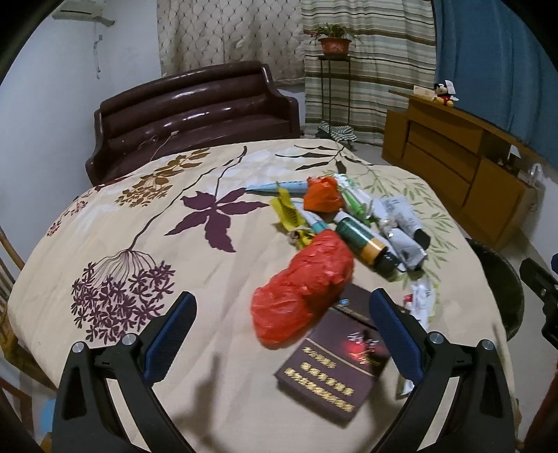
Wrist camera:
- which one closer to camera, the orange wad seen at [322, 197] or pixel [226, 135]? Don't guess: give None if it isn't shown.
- the orange wad seen at [322, 197]
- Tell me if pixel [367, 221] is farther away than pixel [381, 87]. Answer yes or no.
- no
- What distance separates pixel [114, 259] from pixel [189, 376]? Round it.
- ~18 centimeters
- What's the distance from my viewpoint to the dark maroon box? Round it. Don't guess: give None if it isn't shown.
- ~11 centimeters
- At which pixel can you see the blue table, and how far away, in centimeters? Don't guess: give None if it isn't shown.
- None
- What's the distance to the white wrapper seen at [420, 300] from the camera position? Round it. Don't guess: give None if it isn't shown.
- ~14 centimeters
